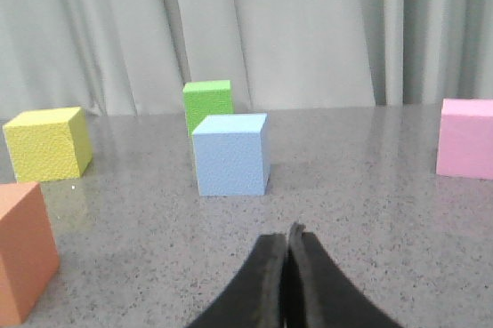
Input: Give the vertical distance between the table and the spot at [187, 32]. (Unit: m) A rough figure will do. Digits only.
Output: 0.12
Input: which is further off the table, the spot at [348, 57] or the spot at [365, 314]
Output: spot at [365, 314]
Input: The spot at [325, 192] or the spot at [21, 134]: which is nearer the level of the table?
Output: spot at [325, 192]
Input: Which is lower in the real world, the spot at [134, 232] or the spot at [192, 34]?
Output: spot at [134, 232]
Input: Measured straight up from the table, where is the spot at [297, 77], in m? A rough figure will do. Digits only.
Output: 0.05
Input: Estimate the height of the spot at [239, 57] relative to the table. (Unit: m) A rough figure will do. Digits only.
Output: 0.08
